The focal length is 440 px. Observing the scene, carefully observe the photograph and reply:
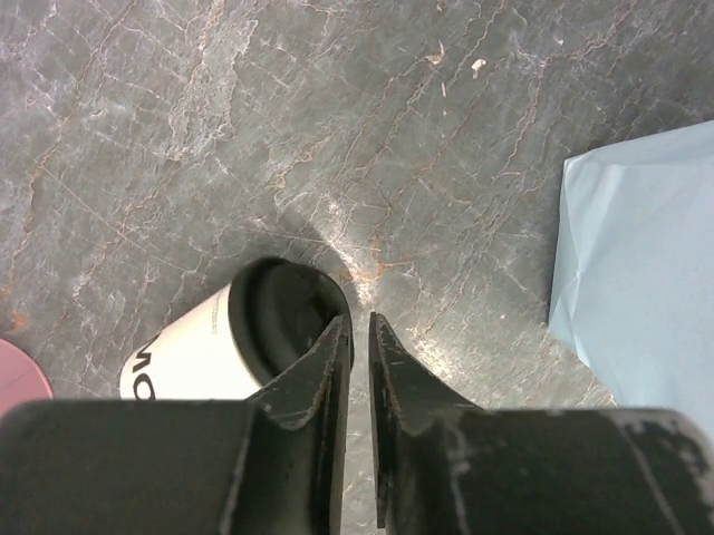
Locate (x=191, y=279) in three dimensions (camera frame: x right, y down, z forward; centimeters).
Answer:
(-11.6, 0.7, 29.3)

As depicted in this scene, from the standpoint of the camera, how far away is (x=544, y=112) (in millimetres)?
255

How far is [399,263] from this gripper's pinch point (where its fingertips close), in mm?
138

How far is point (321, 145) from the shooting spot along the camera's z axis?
0.266 metres

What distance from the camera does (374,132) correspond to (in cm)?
26.3

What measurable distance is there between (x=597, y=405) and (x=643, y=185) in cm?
17.9

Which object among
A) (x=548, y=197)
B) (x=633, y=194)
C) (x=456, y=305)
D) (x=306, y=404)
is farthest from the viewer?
(x=456, y=305)

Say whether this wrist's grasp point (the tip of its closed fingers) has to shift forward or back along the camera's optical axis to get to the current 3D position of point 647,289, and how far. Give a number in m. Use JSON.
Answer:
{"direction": "forward", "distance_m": 0.027}

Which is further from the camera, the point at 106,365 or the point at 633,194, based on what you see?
the point at 106,365

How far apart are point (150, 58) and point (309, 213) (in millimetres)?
131

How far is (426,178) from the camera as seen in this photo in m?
0.268

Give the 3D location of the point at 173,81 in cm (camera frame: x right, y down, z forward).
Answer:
(-11.4, -11.3, 26.1)

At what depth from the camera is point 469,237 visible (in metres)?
0.277

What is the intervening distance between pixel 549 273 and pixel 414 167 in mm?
110

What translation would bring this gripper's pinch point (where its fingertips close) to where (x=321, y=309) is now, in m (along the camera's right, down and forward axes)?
(-0.023, 0.005, 0.110)

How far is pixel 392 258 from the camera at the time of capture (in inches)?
11.12

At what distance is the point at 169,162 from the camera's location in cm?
27.3

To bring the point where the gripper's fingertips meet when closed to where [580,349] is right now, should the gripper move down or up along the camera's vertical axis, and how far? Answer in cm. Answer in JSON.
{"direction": "down", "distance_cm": 2.4}

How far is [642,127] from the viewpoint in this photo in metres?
0.254

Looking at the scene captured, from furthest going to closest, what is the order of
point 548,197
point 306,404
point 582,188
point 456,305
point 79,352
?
point 79,352 → point 456,305 → point 548,197 → point 582,188 → point 306,404

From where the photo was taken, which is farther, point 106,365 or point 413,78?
point 106,365

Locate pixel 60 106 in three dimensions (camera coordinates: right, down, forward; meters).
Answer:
(-0.187, -0.101, 0.268)

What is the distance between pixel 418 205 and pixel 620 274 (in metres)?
0.120

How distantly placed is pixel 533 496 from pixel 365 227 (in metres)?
0.252

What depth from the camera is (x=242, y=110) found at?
26.3 centimetres

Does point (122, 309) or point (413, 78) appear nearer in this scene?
point (413, 78)

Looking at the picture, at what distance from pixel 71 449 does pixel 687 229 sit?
0.193 m
